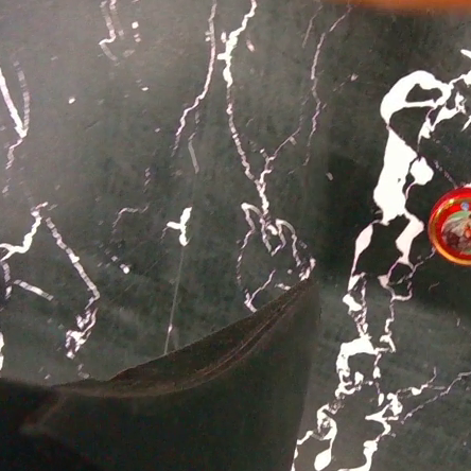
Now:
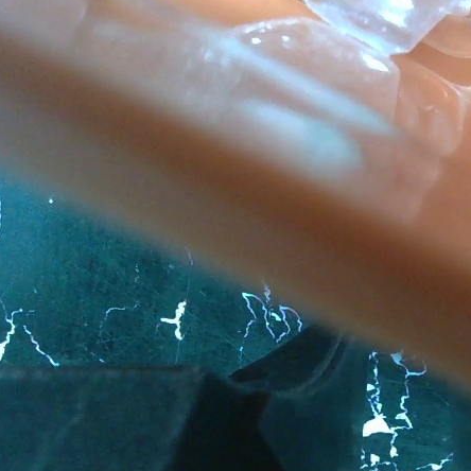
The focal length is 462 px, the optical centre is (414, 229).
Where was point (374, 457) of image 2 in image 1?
[359, 376]
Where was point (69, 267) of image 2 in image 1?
[87, 167]
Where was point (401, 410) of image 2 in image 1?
[386, 332]
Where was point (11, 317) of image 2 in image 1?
[36, 210]
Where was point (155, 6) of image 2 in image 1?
out of view
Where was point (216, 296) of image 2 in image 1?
[219, 205]
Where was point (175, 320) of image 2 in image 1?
[180, 226]
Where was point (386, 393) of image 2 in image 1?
[372, 314]
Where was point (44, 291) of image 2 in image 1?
[64, 187]
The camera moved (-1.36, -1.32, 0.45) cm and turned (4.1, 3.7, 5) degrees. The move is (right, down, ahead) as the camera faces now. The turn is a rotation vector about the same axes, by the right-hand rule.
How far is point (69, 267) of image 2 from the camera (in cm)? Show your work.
Match in image 1: (87, 167)
Lens distortion: too large to triangulate
Estimated depth ≈ 15.3 cm
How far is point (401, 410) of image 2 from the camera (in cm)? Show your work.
Match in image 1: (386, 332)
Lens distortion: small
Without the rotation = (386, 332) rotated by (-4.1, -3.7, -5) degrees = (366, 371)
Disparity in y = 371 − 410 = -39 px
Pixels from centre = 371 − 229 = 142 px
Depth = (focal length × move down − pixels from centre × move ahead) / disparity = (462 × (-1.32) − 142 × 0.45) / (-39) = (-609.84 − 63.9) / (-39) = -673.74 / (-39) = 17.3 cm
